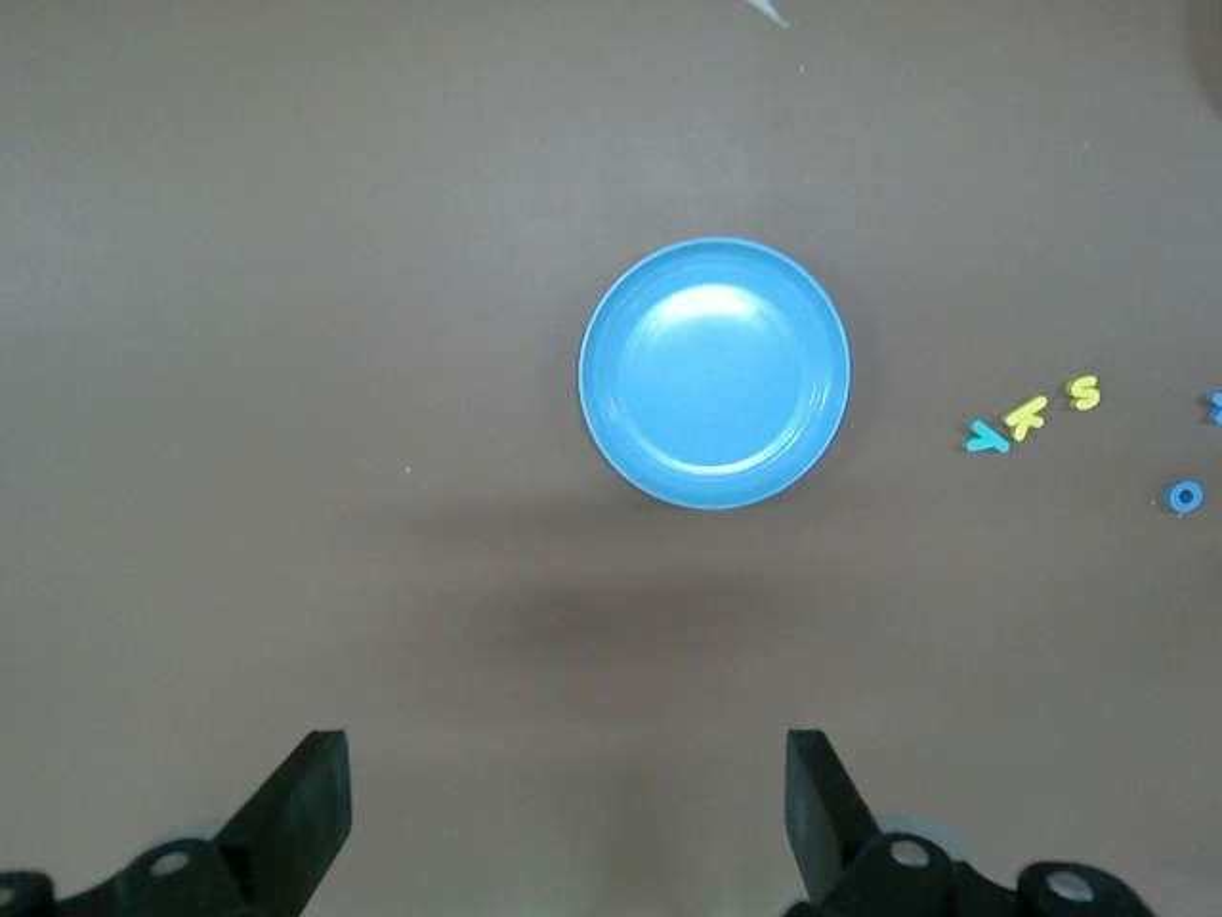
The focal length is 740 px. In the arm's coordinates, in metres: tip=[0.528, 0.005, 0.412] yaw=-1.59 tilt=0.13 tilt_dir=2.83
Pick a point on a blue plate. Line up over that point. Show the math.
Blue plate: pixel (715, 348)
Where the gripper would land: (623, 434)
Gap right in the picture ~ 0.069 m
Gap up in the picture ~ 0.062 m
Picture right, in the arm's axes = (cos(yaw), sin(yaw)) = (cos(-1.59), sin(-1.59)) = (-0.019, -1.000)
Picture up, in the arm's axes = (-sin(yaw), cos(yaw)) = (1.000, -0.019)
Move = gap right * picture right + gap up * picture up = 0.069 * (-0.019, -1.000) + 0.062 * (1.000, -0.019) = (0.061, -0.070) m
Target = tip + move = (0.528, 0.005) + (0.061, -0.070) = (0.589, -0.065) m
Length of the move = sqrt(0.061**2 + (-0.070)**2) = 0.093 m
Lined up before the move (within 0.02 m)? 0.093 >= 0.02, so no
